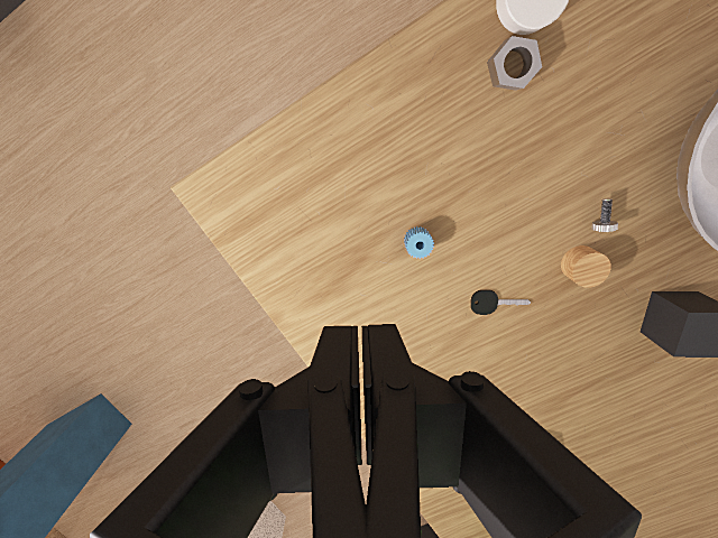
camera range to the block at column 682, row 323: 33.0 cm.
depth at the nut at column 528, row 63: 28.8 cm.
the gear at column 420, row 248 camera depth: 33.5 cm.
